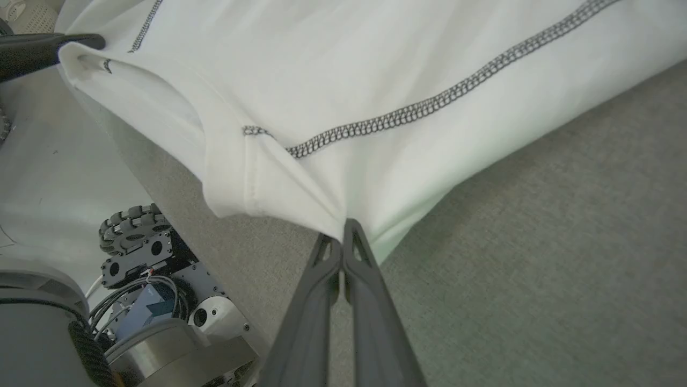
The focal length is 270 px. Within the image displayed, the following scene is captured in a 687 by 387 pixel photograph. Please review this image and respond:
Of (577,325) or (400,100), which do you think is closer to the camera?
(577,325)

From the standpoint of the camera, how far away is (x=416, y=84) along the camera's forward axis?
0.152 meters

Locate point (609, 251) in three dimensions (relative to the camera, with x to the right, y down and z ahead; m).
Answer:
(0.115, 0.016, 0.110)

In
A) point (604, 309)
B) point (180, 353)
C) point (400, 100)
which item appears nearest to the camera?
point (604, 309)

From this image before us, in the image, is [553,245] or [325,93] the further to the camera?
[325,93]

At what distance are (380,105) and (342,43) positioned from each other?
5.7 centimetres

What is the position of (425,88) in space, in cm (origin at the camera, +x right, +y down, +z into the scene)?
(4.6, -7.1, 14.9)

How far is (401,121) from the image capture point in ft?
0.476

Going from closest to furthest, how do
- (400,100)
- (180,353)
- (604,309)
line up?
(604,309) → (400,100) → (180,353)

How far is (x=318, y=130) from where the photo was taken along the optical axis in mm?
162

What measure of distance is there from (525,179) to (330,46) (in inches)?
5.76

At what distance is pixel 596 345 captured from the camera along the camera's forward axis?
0.105 metres

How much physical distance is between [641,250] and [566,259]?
1.15 inches

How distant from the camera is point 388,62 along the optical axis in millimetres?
160

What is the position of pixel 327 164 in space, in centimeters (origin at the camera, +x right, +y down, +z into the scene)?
(-0.9, -2.8, 14.6)

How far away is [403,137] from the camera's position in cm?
14.0

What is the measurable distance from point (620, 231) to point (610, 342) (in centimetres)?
4.7

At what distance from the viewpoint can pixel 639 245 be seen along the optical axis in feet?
0.352

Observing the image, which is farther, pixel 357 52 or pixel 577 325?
pixel 357 52

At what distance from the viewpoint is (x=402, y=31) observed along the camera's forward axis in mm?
159

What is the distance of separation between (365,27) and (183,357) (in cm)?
36.2

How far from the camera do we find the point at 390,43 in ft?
0.527
